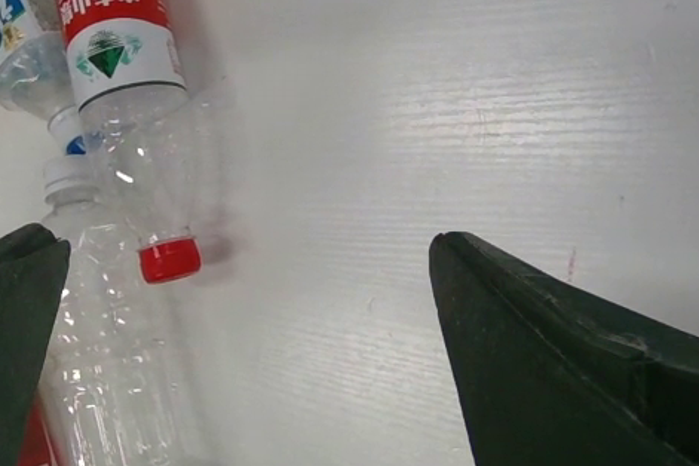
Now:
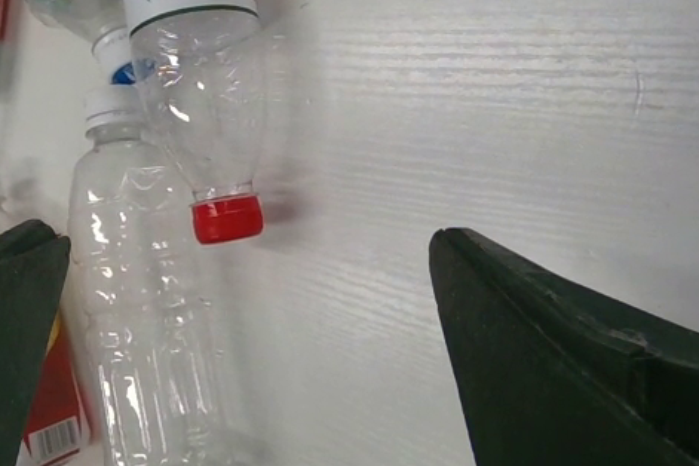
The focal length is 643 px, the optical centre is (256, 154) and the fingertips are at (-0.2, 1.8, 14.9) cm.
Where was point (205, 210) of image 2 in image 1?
[150, 253]
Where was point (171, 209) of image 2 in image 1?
[123, 262]
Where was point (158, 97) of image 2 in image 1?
[105, 162]
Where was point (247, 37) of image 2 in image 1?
[178, 108]
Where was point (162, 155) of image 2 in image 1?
[113, 213]
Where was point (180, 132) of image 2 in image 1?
[126, 192]
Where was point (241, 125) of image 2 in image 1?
[177, 181]
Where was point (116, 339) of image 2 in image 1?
[78, 375]
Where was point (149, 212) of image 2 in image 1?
[104, 266]
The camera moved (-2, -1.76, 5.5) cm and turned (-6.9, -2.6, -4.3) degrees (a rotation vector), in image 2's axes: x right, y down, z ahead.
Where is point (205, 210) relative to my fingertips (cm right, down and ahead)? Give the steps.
Match in image 1: (150, 253)
Lens distortion: small
Without the rotation = (150, 253) rotated by (6.9, 2.6, 4.3) degrees = (177, 168)
Parallax in y = 168 - 210 = -42 px
Pixels from centre = 168 - 154 = 14 px
Depth = (focal length * move down - pixels from centre * move ahead) / parallax = (643 * (-1.76) - 14 * 5.5) / (-42) = (-1131.68 - 77) / (-42) = -1208.68 / (-42) = 28.8 cm
Right of the camera = (x - centre x) * depth / focal length = (205 - 256) * 28.8 / 643 = -2.3 cm
Down from the camera = (y - centre y) * depth / focal length = (210 - 154) * 28.8 / 643 = 2.5 cm
Offset = (right, down, depth) - fingertips = (-2.3, 2.5, 28.8) - (-0.2, 1.8, 14.9) = (-2.1, 0.7, 13.9) cm
Between the fingers? no
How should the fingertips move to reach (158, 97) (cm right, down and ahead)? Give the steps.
Match in image 1: (105, 162)
Lens distortion: small
Without the rotation = (105, 162) rotated by (6.9, 2.6, 4.3) degrees = (137, 74)
Parallax in y = 74 - 97 = -23 px
Pixels from centre = 74 - 154 = -80 px
Depth = (focal length * move down - pixels from centre * move ahead) / parallax = (643 * (-1.76) - (-80) * 5.5) / (-23) = (-1131.68 - (-440)) / (-23) = -691.68 / (-23) = 30.1 cm
Right of the camera = (x - centre x) * depth / focal length = (158 - 256) * 30.1 / 643 = -4.6 cm
Down from the camera = (y - centre y) * depth / focal length = (97 - 154) * 30.1 / 643 = -2.7 cm
Offset = (right, down, depth) - fingertips = (-4.6, -2.7, 30.1) - (-0.2, 1.8, 14.9) = (-4.4, -4.5, 15.2) cm
Between the fingers? no
